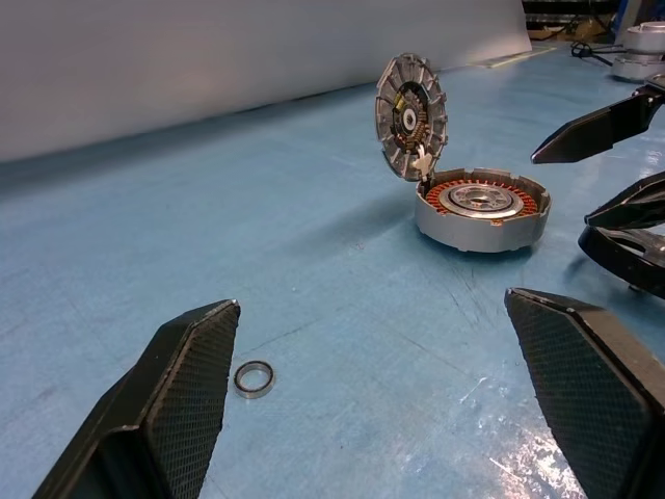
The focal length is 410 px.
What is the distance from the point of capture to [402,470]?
0.520 feet

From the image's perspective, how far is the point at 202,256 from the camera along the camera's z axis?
0.943ft

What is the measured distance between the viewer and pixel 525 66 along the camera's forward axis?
88.1 cm

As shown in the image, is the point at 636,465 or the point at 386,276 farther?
the point at 386,276

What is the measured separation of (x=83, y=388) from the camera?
0.19 meters

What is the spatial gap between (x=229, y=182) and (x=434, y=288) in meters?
0.23

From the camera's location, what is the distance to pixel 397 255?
288 mm

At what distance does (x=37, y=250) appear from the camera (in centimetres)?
29.5

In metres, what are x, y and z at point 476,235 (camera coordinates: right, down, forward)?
(0.092, -0.012, 0.268)

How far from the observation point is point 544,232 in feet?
1.02

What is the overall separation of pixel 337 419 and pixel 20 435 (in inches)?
5.29

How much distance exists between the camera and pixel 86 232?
31.8 centimetres

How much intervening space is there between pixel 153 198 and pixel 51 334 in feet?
0.57

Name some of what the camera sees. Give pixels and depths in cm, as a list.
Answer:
- housing (480,208): 28.5 cm

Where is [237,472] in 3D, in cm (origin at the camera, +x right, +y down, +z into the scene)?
(-3.7, 8.4, 15.7)

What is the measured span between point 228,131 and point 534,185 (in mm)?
381

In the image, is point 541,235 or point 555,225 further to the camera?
point 555,225

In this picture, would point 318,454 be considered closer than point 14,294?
Yes
